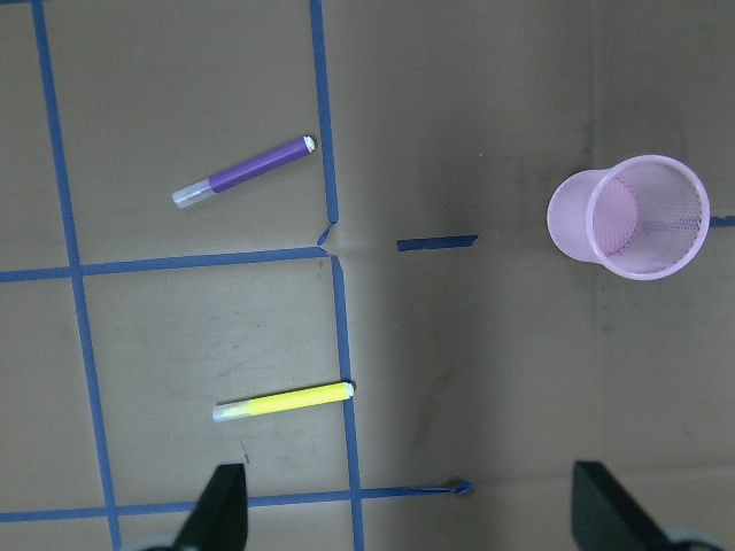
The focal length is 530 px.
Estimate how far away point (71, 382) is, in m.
0.501
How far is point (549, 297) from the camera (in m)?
0.491
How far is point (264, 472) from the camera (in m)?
0.514
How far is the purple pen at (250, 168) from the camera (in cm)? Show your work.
Actual size: about 13.7 cm
Opposite edges: (173, 201), (314, 141)
Size in pixels = sqrt((314 - 173)^2 + (201 - 141)^2) = 153 px
Distance from the camera = focal length * actual size / size in pixels = 530 * 13.7 / 153 = 47.5 cm
